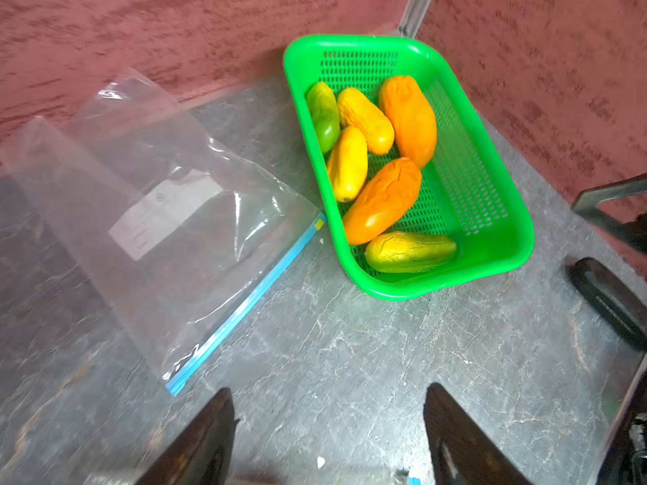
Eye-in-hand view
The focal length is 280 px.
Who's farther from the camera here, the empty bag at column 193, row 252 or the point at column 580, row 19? That would be the point at column 580, row 19.
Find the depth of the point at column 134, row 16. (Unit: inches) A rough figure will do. About 13 in.
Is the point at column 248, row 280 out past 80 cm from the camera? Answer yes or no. no
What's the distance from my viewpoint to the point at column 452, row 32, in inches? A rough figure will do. 24 in.
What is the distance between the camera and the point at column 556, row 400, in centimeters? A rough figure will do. That's 37 cm.
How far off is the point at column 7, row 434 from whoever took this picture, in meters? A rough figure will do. 0.26 m.
